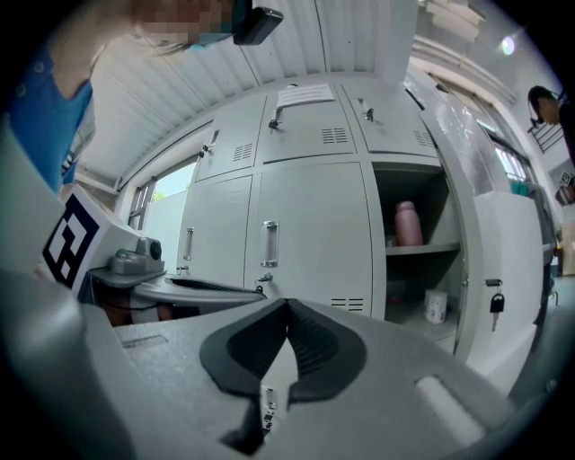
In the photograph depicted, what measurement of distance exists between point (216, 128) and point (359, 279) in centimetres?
78.8

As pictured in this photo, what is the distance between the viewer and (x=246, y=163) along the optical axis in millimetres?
393

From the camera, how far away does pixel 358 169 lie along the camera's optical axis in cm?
30.0

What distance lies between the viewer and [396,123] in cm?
29.2

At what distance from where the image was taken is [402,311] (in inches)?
12.91

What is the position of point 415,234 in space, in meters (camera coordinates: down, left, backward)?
(0.013, -0.354, -0.298)

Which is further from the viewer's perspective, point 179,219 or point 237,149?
point 179,219

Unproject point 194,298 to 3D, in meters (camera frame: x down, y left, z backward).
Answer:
(0.050, 0.068, -0.081)

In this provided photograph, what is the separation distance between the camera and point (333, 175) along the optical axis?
12.30 inches

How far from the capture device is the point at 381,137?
295 millimetres

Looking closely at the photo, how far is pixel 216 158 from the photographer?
43.9cm

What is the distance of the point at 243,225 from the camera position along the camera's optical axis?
34.8 centimetres

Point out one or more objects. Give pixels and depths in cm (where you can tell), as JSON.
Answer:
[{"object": "white cup", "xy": [436, 306]}, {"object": "open locker door", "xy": [511, 260]}, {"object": "grey lockers", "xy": [315, 234], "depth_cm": 29.6}, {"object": "pink bottle", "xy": [410, 225], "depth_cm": 30.9}]

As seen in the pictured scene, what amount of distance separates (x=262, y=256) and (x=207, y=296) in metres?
0.231

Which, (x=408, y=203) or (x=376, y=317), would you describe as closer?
(x=376, y=317)

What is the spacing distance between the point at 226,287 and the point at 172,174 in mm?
2887

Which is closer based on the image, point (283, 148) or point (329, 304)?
point (329, 304)

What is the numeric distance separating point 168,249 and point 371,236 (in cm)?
219.7
